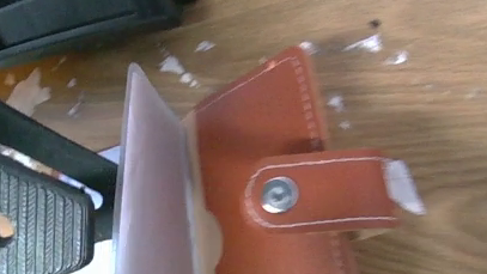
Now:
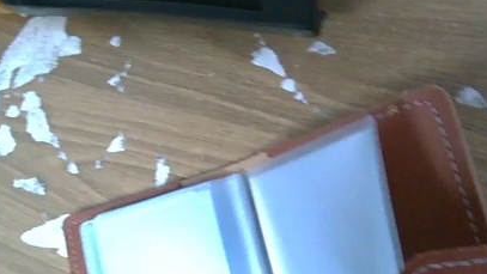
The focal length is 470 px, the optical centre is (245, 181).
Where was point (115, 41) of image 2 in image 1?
[72, 82]
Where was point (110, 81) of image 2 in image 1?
[70, 112]
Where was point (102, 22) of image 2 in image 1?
[61, 70]
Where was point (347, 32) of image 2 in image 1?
[220, 30]
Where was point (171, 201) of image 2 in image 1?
hidden
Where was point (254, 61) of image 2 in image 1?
[162, 69]
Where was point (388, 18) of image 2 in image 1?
[244, 12]
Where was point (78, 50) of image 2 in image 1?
[48, 97]
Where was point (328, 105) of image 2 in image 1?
[214, 84]
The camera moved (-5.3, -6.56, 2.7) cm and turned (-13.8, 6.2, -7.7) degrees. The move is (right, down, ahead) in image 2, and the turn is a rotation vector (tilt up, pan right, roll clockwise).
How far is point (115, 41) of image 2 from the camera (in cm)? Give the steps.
In image 1: (72, 82)
Lens distortion: small
With the camera's turn undone = (72, 82) rotated by (13.8, -6.2, 7.7) degrees = (17, -84)
Shift in y = -84 − 41 = -125 px
Pixels from centre = -84 − 181 = -265 px
Depth = (focal length × move down − pixels from centre × move ahead) / shift = (470 × (-6.56) − (-265) × 2.7) / (-125) = (-3083.2 − (-715.5)) / (-125) = -2367.7 / (-125) = 18.9 cm
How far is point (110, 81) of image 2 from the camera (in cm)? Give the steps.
In image 1: (70, 112)
Lens distortion: small
With the camera's turn undone = (70, 112) rotated by (13.8, -6.2, 7.7) degrees = (14, -47)
Shift in y = -47 − 81 = -128 px
Pixels from centre = -47 − 181 = -228 px
Depth = (focal length × move down − pixels from centre × move ahead) / shift = (470 × (-6.56) − (-228) × 2.7) / (-128) = (-3083.2 − (-615.6)) / (-128) = -2467.6 / (-128) = 19.3 cm
